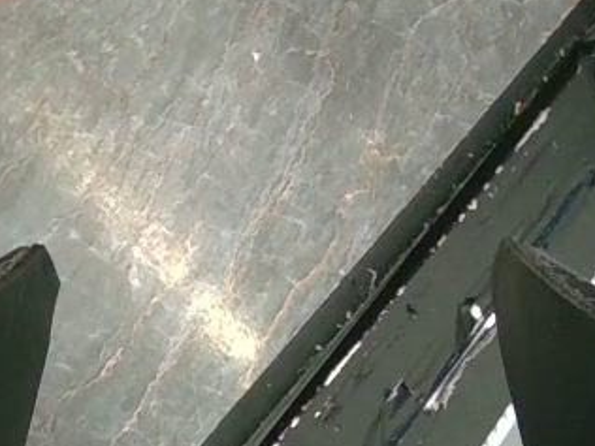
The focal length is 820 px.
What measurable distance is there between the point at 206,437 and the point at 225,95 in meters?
0.169

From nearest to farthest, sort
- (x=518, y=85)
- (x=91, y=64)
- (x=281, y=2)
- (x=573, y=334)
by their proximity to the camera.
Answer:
1. (x=573, y=334)
2. (x=91, y=64)
3. (x=281, y=2)
4. (x=518, y=85)

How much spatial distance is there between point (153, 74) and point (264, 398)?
17.4 centimetres

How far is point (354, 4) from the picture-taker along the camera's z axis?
0.446 meters

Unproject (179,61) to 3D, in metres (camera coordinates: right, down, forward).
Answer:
(-0.057, -0.079, 0.389)

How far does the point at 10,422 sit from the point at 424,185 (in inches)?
14.88

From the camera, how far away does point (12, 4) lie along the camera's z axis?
1.128ft

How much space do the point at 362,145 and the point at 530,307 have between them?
32.8cm

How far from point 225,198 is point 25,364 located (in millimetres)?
278

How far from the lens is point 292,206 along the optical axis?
0.428 meters

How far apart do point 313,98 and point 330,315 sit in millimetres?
117

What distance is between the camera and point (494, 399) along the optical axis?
0.508 m

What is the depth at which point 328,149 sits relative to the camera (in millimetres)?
439

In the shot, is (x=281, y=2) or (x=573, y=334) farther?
(x=281, y=2)

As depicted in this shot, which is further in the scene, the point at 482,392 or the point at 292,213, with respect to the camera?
the point at 482,392

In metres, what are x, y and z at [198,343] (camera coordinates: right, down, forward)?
(-0.048, 0.058, 0.401)

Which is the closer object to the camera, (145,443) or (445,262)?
(145,443)

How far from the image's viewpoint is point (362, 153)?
1.486 feet

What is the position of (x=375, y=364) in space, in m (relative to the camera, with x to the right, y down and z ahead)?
(0.043, 0.078, 0.462)

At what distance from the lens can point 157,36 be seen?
1.253 ft

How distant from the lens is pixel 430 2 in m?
0.477

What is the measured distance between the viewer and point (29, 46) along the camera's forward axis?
349 millimetres

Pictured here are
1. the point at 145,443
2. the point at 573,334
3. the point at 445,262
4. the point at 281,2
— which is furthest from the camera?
the point at 445,262
